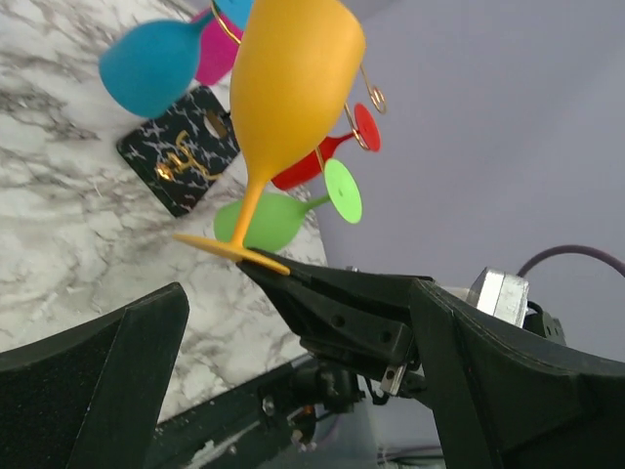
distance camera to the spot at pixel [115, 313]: 4.3 inches
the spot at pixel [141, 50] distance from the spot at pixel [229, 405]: 18.9 inches
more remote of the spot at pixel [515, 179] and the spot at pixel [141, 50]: the spot at pixel [515, 179]
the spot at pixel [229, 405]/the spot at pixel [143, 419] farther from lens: the spot at pixel [229, 405]
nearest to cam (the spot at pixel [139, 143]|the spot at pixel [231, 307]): the spot at pixel [139, 143]
